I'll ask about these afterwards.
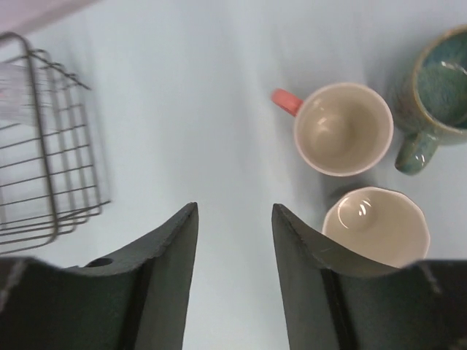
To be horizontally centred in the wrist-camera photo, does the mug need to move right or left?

left

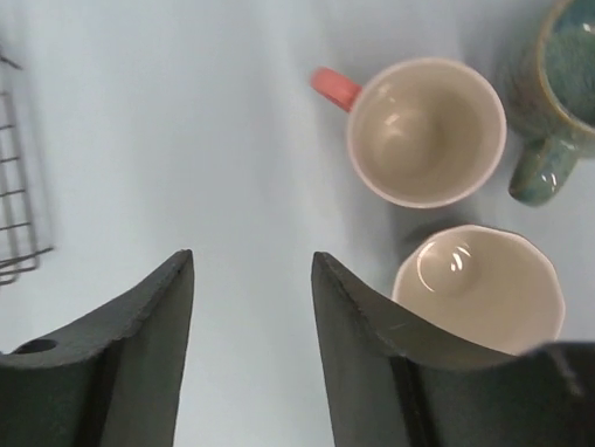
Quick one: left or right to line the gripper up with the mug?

right

